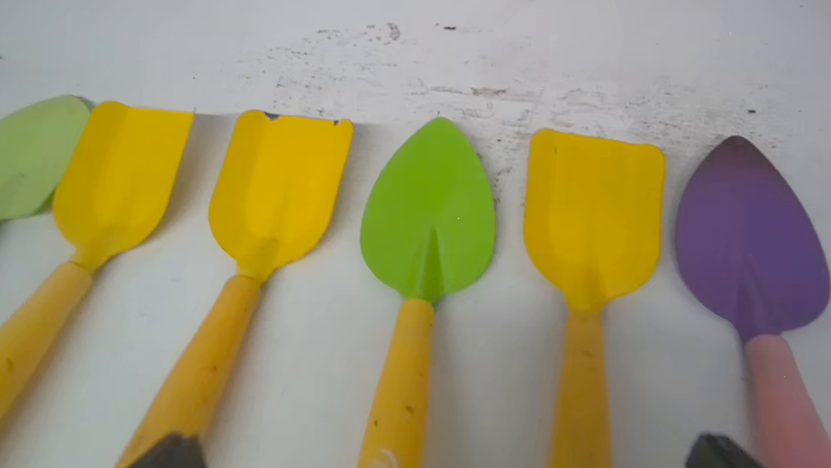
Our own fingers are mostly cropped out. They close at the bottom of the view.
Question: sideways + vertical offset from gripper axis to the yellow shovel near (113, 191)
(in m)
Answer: left: 0.185 meters; down: 0.053 meters

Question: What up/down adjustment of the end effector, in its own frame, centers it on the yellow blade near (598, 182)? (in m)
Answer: down: 0.048 meters

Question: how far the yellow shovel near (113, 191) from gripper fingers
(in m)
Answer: 0.274 meters

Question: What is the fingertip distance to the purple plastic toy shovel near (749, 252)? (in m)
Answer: 0.254 meters

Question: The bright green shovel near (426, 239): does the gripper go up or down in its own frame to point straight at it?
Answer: down

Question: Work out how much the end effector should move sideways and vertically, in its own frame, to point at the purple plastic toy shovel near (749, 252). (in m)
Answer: right: 0.174 meters; down: 0.073 meters

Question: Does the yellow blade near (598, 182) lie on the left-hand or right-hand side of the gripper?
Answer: right

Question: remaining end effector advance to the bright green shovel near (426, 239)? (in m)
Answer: 0.172 meters

